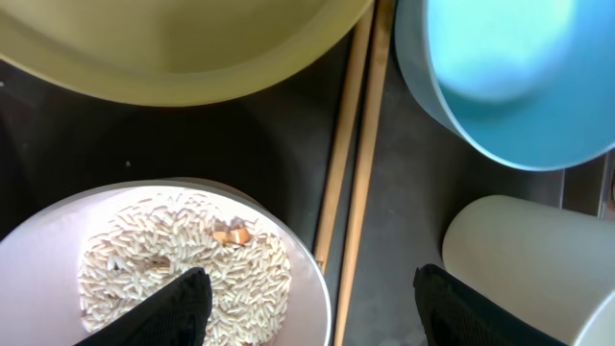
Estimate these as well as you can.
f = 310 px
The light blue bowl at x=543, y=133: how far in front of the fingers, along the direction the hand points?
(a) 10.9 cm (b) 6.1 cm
b
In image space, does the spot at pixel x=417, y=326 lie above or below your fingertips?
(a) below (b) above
a
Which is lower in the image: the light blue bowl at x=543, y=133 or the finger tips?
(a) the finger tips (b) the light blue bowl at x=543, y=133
a
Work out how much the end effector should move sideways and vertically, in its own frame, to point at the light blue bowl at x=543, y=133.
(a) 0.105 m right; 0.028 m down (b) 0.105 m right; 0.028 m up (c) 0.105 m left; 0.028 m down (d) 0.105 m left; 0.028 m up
b
